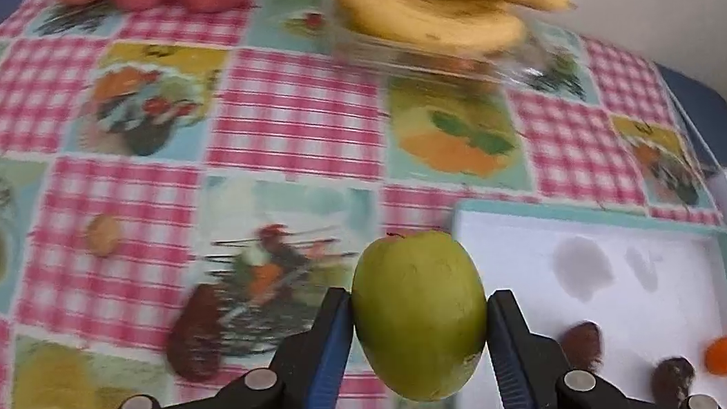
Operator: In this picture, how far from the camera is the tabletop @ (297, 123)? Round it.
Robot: From where the picture was taken, the tabletop @ (297, 123) is about 12 inches away.
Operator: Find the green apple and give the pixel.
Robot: (418, 314)
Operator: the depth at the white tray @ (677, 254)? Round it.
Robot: The camera's distance to the white tray @ (677, 254) comes out to 13 inches.
